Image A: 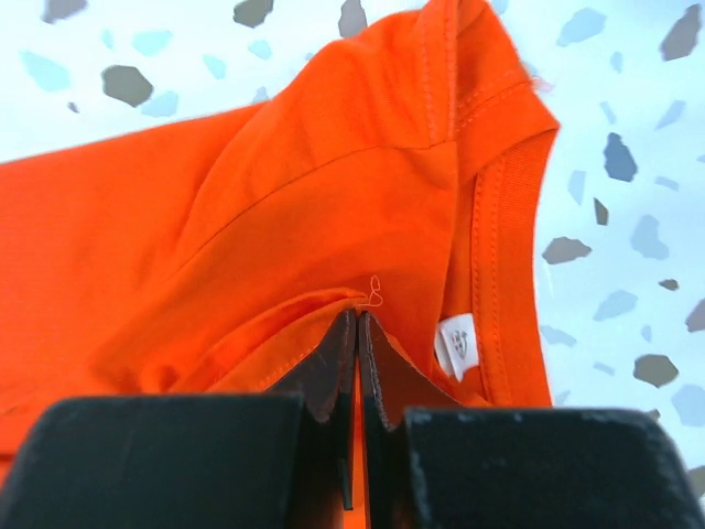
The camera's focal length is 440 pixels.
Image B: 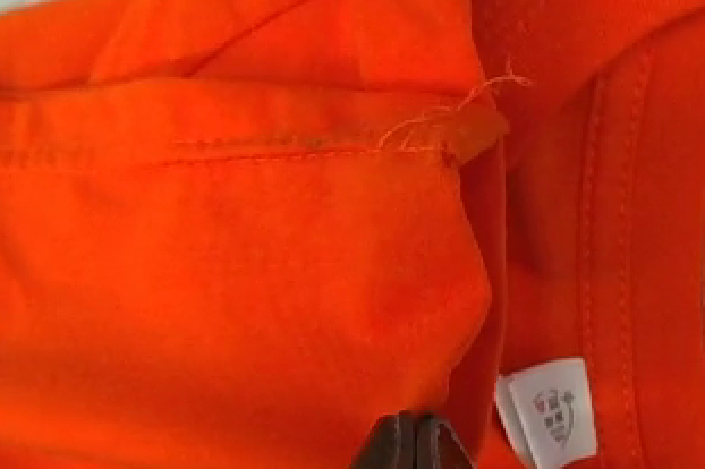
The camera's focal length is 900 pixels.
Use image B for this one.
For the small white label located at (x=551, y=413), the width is 0.021 m.
